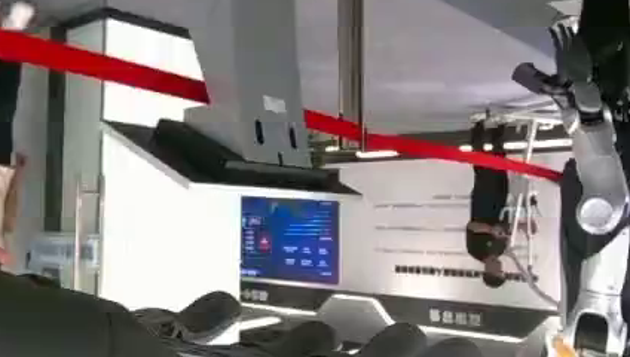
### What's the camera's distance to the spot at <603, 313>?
148.3cm

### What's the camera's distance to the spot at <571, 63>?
160.2cm

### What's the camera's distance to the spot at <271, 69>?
131.7cm

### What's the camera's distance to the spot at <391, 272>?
914.6cm

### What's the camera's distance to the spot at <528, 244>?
705.5cm

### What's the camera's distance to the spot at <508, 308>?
786.5cm

